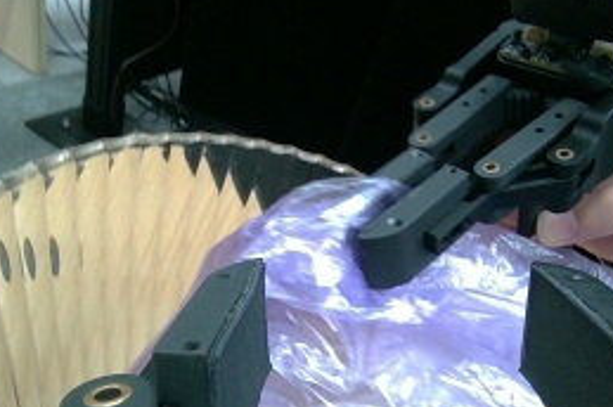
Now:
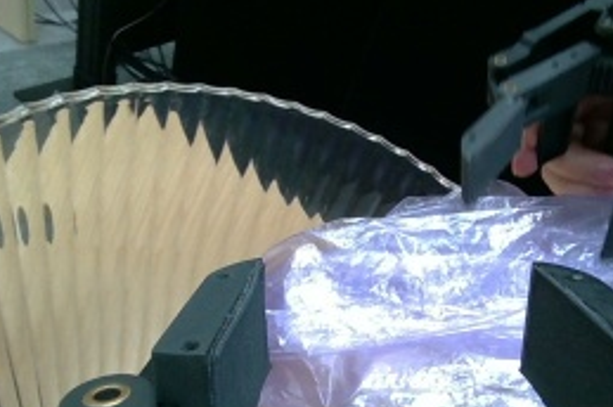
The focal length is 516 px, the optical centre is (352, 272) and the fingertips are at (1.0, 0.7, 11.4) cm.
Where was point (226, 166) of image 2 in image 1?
[227, 200]
